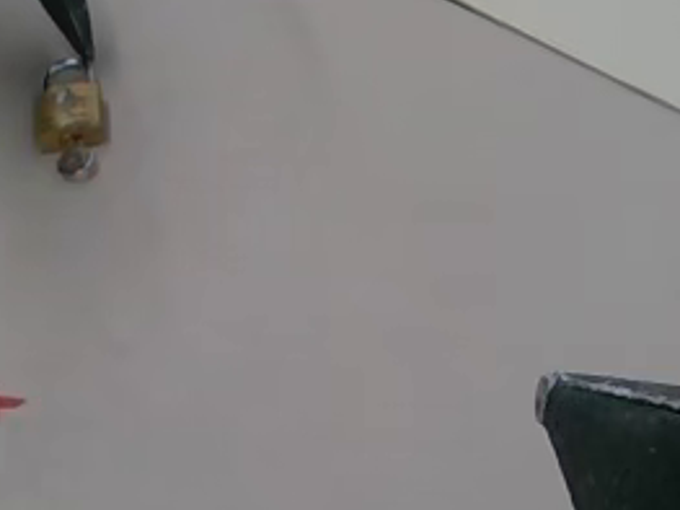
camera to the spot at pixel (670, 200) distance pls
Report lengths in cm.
31.6 centimeters.
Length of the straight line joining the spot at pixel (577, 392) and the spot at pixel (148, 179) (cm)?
24.6 centimeters.
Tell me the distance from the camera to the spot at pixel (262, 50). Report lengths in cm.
36.8 centimeters.
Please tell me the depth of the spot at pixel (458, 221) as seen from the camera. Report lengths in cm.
31.2 centimeters.
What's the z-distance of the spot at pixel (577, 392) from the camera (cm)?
9.7 centimeters.
